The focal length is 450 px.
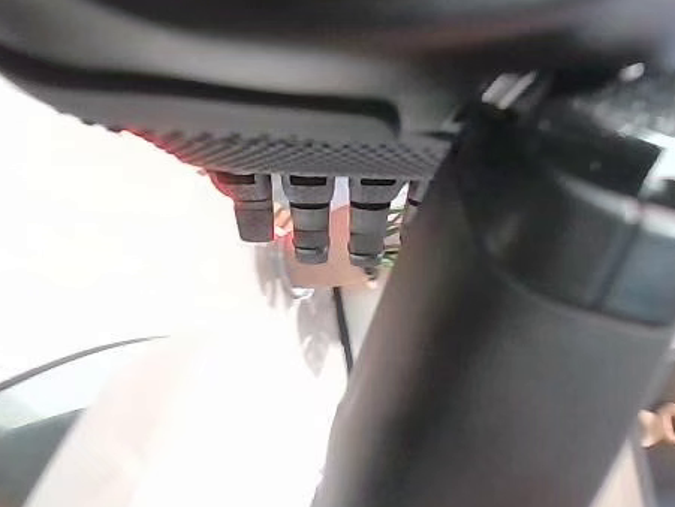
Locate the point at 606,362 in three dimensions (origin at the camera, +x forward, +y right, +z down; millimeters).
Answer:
(60, 36, 15)

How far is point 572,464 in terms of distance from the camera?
65mm

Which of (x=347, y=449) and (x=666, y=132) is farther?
(x=347, y=449)

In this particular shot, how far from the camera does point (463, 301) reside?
0.065m

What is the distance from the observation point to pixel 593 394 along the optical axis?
6.1 centimetres

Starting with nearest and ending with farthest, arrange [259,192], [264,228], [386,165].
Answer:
1. [386,165]
2. [259,192]
3. [264,228]

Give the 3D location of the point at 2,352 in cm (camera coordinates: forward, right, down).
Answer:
(56.5, -42.4, 12.6)

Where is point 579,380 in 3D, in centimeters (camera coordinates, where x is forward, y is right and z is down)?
(6.1, 3.3, 1.7)

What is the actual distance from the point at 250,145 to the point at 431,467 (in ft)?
0.200

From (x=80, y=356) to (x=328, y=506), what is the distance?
221 millimetres

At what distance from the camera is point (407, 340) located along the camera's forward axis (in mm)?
73

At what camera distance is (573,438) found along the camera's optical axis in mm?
63

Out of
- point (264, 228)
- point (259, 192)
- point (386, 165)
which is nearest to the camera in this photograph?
point (386, 165)

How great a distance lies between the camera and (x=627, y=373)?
0.197 feet

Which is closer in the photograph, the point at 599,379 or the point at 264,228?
the point at 599,379

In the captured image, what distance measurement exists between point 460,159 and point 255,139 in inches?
1.22

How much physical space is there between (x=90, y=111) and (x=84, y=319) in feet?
2.414

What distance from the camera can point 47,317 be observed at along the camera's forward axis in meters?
0.638

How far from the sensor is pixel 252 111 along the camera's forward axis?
6.4 centimetres

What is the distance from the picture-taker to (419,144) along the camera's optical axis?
0.226ft

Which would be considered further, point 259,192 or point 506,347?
point 259,192
